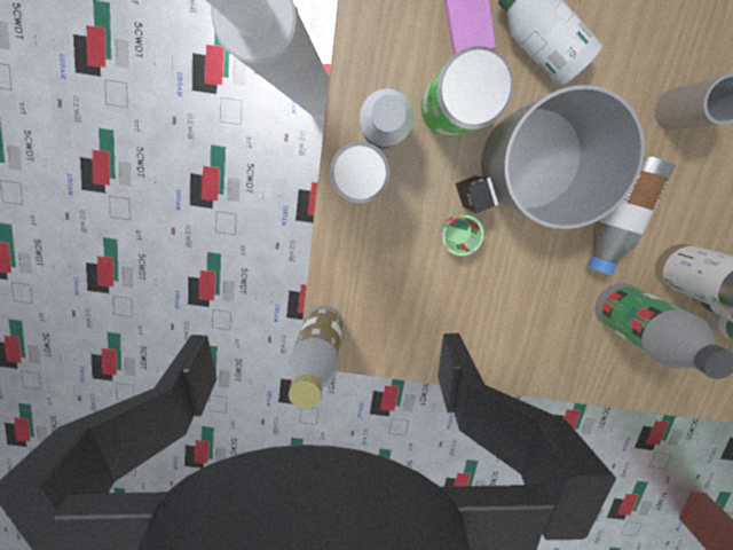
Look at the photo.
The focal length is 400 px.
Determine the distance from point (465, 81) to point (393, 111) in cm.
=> 7 centimetres
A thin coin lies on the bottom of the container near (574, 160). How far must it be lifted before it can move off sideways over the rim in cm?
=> 10 centimetres
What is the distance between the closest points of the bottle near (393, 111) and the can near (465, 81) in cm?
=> 2 centimetres
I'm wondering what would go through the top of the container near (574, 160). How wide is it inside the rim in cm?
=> 12 centimetres
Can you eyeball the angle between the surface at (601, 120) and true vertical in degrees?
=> 3 deg
